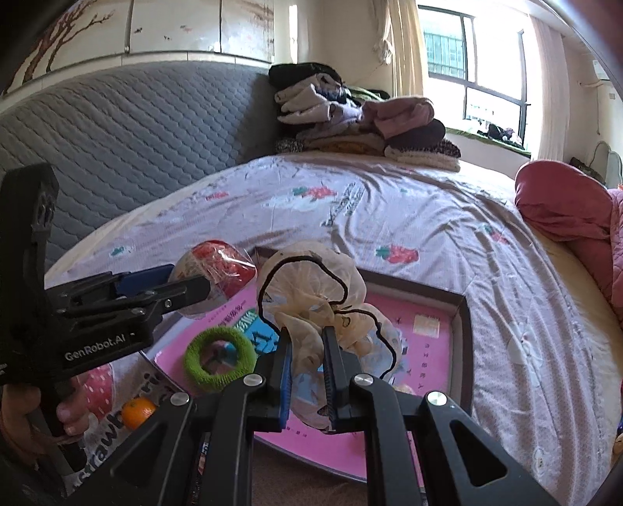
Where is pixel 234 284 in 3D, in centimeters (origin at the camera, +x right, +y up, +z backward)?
(-5.8, -0.9, -18.1)

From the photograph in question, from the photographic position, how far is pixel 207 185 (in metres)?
0.691

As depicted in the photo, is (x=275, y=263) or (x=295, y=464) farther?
(x=295, y=464)

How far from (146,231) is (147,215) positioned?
0.416ft

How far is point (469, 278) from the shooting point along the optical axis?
0.314 meters

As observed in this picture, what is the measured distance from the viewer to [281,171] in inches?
29.35

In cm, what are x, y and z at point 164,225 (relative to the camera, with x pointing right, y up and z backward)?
(-34.1, 11.1, -48.3)

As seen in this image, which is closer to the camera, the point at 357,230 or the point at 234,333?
the point at 234,333

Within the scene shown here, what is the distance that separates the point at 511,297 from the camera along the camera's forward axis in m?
0.268

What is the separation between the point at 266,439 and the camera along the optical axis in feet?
0.518

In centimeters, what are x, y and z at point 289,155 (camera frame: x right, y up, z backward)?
(-8.9, 54.2, -101.3)

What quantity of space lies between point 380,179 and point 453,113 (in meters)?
2.882

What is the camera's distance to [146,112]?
0.548 meters

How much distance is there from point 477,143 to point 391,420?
9.609 feet

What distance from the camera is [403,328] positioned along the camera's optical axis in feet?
0.821

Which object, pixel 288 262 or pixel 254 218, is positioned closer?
pixel 288 262

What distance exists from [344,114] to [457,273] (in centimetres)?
110.7

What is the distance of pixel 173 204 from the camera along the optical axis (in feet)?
1.940

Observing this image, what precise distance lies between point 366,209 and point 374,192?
0.375ft

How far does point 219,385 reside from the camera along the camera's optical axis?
179mm

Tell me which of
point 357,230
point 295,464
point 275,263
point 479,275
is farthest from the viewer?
point 357,230

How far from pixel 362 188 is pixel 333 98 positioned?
0.888 meters

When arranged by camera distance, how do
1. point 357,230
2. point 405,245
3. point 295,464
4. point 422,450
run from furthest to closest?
1. point 357,230
2. point 405,245
3. point 295,464
4. point 422,450
